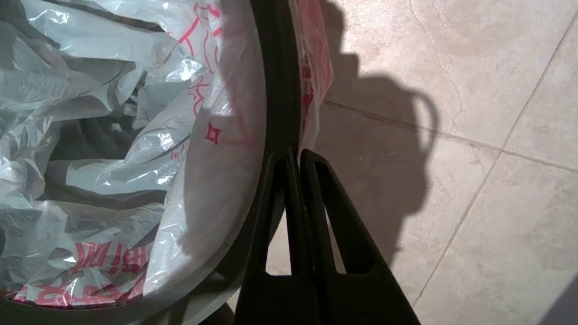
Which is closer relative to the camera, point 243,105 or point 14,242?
point 243,105

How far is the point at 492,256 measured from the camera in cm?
48.7

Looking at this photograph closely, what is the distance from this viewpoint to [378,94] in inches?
16.19

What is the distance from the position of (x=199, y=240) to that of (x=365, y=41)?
30.6 cm

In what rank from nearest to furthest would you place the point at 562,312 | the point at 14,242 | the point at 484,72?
the point at 14,242, the point at 484,72, the point at 562,312

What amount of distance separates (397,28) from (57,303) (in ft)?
1.200

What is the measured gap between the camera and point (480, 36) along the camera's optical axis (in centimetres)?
37.8

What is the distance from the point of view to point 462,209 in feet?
1.517

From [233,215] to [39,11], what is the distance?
16.9 centimetres

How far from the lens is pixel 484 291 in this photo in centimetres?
50.9

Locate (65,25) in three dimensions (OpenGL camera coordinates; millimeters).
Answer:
(-130, 80, -210)

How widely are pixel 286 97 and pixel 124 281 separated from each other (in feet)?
0.402

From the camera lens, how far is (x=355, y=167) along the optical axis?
1.470 ft

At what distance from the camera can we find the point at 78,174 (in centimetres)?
21.6

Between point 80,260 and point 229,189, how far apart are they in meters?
0.097

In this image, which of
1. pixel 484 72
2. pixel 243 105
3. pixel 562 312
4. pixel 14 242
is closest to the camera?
pixel 243 105

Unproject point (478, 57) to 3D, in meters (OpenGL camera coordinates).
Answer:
(0.192, 0.107, -0.387)

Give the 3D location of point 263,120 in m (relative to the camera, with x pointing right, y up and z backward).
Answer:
(-0.010, 0.015, -0.135)

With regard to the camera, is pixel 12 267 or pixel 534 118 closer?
pixel 12 267

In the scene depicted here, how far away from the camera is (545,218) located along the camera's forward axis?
18.16 inches

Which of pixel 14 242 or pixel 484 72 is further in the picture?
pixel 484 72

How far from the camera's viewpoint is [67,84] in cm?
21.2

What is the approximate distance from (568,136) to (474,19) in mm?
175
